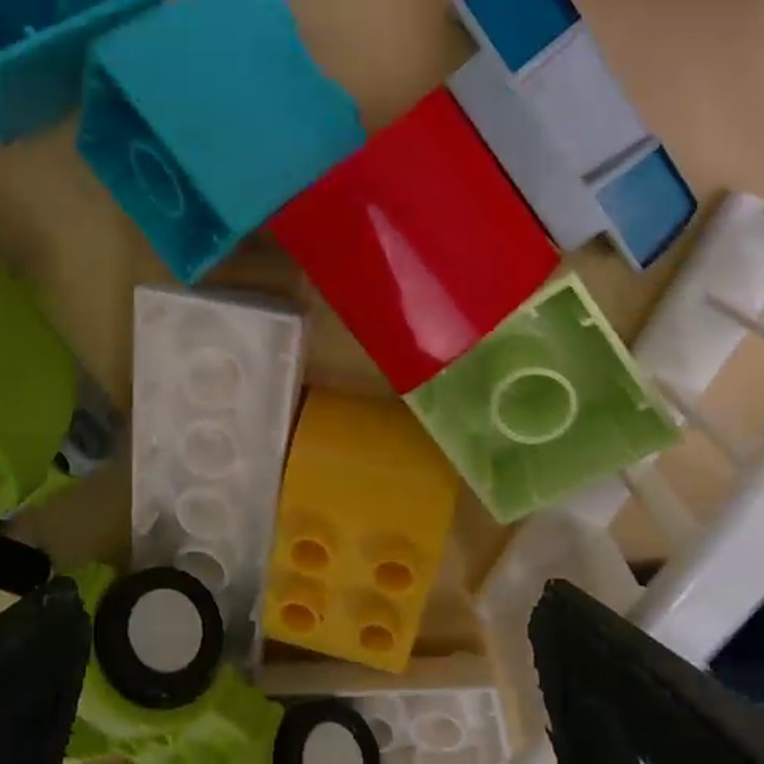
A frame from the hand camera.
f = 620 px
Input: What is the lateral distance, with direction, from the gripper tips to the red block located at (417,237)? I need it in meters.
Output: 0.016 meters right
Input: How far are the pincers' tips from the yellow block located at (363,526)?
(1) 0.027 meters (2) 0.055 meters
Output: 1
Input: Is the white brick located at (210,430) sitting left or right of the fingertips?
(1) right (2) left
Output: 2
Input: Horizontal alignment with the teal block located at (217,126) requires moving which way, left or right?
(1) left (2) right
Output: 1
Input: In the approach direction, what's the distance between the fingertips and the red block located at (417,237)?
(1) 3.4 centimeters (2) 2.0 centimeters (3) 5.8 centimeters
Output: 2
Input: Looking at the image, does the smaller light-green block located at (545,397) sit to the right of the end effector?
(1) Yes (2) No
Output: 1
